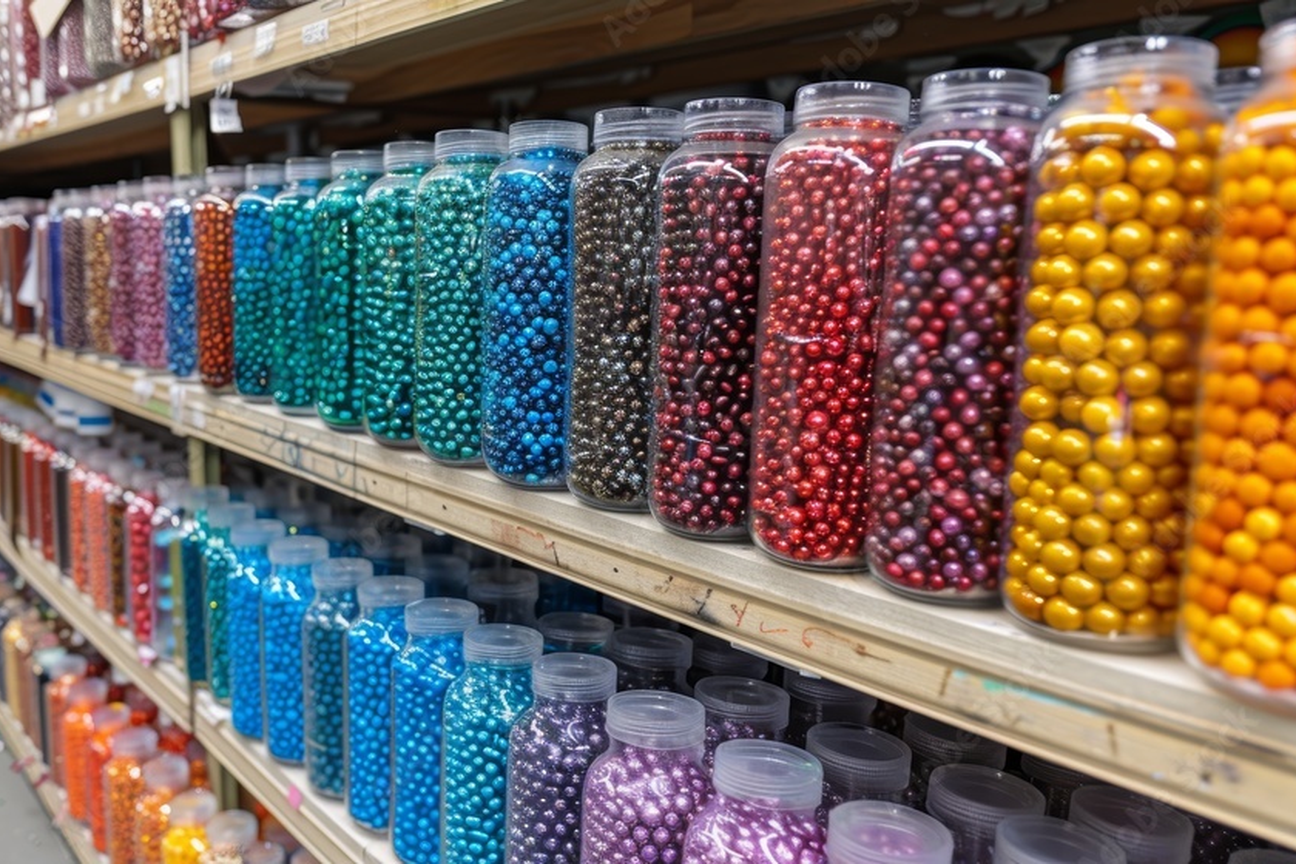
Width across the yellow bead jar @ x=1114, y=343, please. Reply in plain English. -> 0.053 m
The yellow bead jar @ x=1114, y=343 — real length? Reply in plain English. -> Probably 0.188 m.
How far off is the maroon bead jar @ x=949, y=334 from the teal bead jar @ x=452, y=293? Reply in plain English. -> Roughly 0.288 m.
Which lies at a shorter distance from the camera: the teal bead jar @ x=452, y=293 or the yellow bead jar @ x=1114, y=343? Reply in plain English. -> The yellow bead jar is closest.
